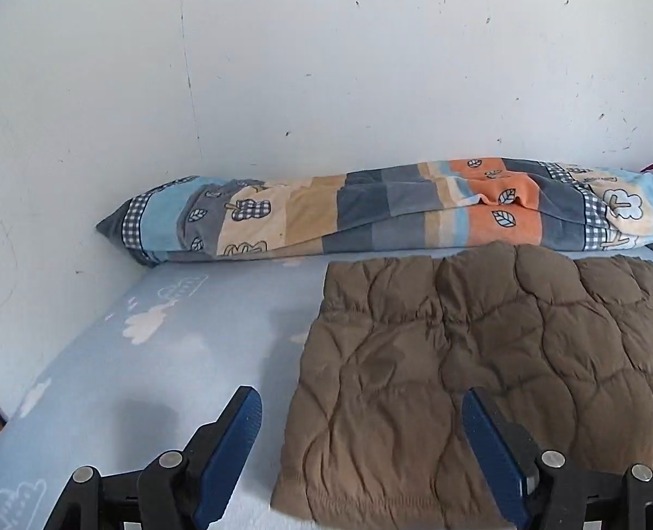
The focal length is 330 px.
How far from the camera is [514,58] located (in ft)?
2.77

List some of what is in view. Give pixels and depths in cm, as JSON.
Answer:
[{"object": "long patchwork blanket roll", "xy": [419, 207], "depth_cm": 68.7}, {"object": "brown quilted garment", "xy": [517, 370], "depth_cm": 22.0}, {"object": "bed", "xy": [111, 375], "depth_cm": 45.5}, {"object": "white wall", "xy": [365, 51], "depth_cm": 94.7}]

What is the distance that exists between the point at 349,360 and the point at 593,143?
1.26 meters

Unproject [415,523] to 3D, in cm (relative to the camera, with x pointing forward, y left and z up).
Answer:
(16.9, -5.6, -17.4)

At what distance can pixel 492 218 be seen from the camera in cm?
64.4

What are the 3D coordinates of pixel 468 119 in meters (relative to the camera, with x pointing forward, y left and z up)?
(0.978, -0.461, 0.507)

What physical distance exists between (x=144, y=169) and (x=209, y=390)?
0.81 meters

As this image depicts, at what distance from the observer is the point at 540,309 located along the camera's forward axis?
26.2 cm

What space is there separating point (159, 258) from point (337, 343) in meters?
0.70

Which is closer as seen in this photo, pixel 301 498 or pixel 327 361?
pixel 301 498

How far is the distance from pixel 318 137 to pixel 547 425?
1.11 metres

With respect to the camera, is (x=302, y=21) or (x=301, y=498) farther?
(x=302, y=21)

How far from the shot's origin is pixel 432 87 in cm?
95.9

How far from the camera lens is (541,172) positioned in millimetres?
795

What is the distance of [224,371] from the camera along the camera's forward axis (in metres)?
0.44

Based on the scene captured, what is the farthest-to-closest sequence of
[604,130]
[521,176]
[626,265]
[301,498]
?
[604,130] → [521,176] → [626,265] → [301,498]

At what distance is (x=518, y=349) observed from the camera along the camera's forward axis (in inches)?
9.32

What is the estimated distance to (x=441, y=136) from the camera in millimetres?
1022
